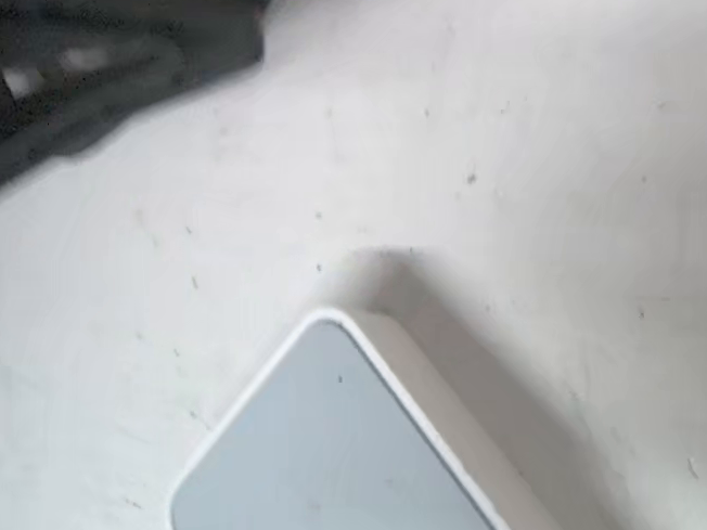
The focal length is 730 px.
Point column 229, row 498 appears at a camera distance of 18.3cm.
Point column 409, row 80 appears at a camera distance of 19.5cm.
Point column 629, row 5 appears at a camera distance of 16.1cm.
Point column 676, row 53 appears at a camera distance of 15.4cm.
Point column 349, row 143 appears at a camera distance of 20.3cm.
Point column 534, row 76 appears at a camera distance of 17.4cm.
